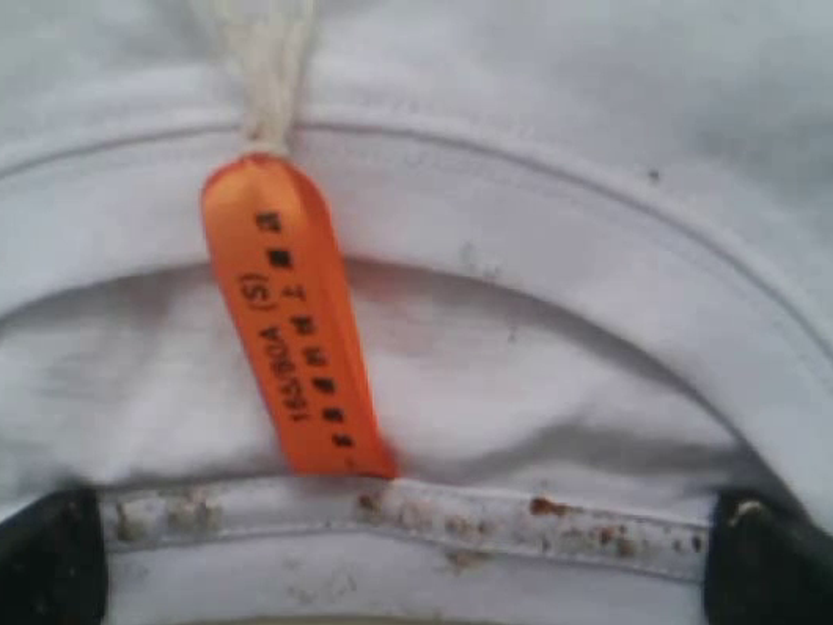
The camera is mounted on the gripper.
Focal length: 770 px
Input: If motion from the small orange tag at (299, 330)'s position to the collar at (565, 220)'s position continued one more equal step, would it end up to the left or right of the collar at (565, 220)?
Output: right
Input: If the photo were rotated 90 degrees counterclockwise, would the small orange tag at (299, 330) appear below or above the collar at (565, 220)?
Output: below
